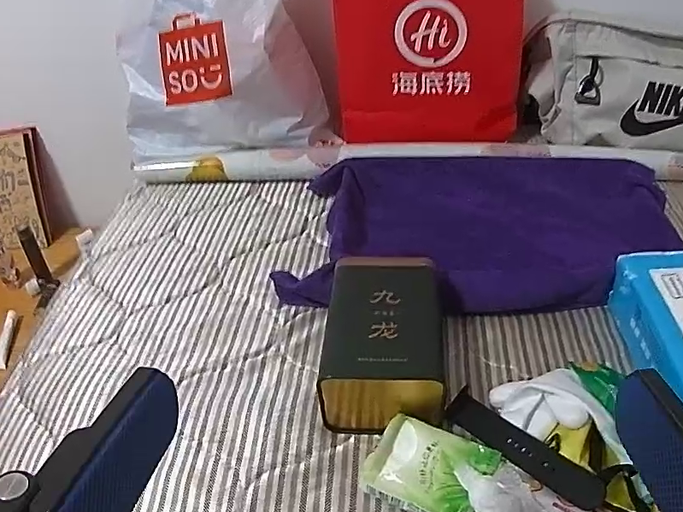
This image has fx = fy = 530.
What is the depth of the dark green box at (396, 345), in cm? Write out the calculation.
Real span ≈ 7.6 cm
Endpoints: (323, 345), (442, 345)
Apparent span = 442 - 323 = 119 px
Distance = focal length × real span / apparent span = 530 × 7.6 / 119 = 33.8 cm
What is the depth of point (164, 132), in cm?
59.2
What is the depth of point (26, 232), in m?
0.656
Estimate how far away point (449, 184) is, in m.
0.577
